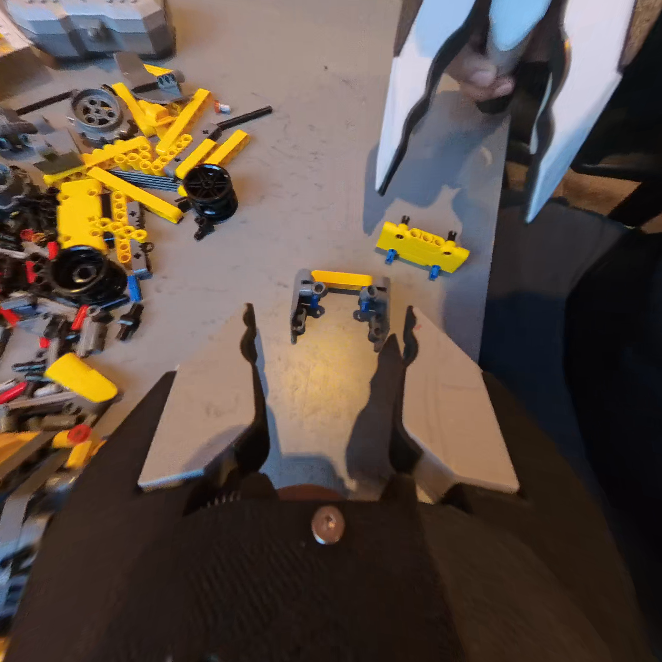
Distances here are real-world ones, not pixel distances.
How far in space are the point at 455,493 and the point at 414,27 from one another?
208mm

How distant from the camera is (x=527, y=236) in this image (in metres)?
0.32

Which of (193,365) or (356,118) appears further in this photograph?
(356,118)

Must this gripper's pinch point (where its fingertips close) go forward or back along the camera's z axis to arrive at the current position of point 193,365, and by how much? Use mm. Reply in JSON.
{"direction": "back", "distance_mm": 61}

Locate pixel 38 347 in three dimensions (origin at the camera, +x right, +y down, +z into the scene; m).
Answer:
(-0.168, 0.010, 0.160)

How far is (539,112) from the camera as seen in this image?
153 millimetres

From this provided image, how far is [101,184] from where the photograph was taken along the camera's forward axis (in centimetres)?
19.2

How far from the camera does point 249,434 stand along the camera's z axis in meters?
0.07

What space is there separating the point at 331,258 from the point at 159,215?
12.3 cm

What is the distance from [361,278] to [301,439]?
4.06 inches

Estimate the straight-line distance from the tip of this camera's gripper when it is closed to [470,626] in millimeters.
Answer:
128

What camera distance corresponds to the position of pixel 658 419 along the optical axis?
20.4 cm

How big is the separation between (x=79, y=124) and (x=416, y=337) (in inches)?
10.49

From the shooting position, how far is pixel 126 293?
0.572ft

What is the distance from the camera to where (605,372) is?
9.37 inches

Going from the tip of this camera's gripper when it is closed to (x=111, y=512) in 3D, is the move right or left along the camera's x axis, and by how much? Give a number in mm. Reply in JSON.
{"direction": "left", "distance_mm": 43}

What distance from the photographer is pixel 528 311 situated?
29.7cm

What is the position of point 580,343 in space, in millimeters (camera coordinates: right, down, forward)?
(240, 12, 267)

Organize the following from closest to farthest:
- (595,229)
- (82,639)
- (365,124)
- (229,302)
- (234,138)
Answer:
(82,639), (229,302), (234,138), (365,124), (595,229)

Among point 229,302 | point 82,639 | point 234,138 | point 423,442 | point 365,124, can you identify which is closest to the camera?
point 82,639

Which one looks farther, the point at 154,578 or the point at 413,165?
the point at 413,165

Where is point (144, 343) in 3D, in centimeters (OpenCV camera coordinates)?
(-11.2, 0.8, 16.7)

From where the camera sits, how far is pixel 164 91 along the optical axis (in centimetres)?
22.1

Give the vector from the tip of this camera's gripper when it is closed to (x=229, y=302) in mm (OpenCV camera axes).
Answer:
(-65, -3, 26)

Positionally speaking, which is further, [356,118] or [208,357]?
[356,118]

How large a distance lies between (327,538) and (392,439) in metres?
0.03

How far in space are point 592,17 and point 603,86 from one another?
1.11 inches
